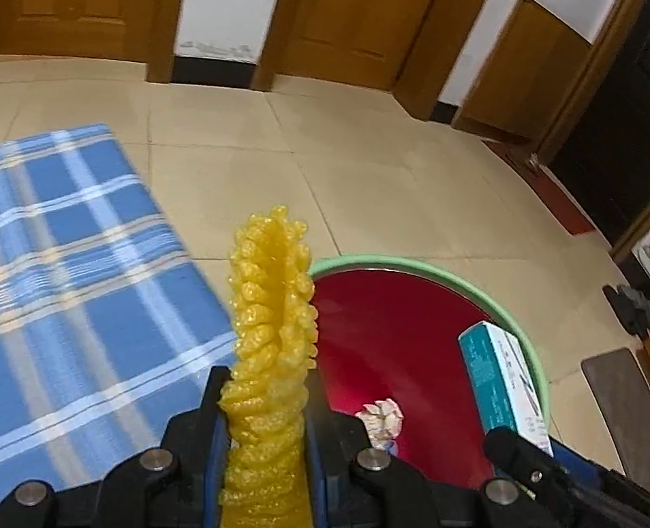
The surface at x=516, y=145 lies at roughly 246.0 cm from the camera.
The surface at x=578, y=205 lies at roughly 227.7 cm from the camera.
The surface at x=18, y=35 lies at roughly 128.3 cm from the camera.
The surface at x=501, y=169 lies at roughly 208.9 cm from the camera.
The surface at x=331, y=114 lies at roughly 176.9 cm from the camera.
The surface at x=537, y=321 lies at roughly 129.4 cm from the camera.
